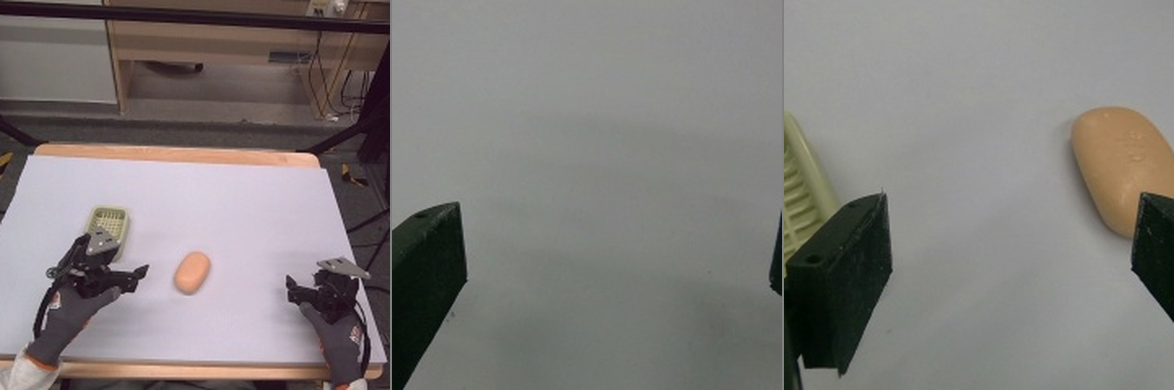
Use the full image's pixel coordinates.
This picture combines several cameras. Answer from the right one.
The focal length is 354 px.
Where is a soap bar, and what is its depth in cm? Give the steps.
Location: (1129, 168)
Endpoints: (1086, 186), (1168, 145)
Apparent size = sqrt((1168 - 1086)^2 + (186 - 145)^2) = 92 px
Physical size: about 5.4 cm
Distance from the camera = focal length * physical size / apparent size = 354 * 5.4 / 92 = 20.8 cm
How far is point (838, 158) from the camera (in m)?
0.220
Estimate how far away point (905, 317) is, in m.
0.168
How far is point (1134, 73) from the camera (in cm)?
27.5
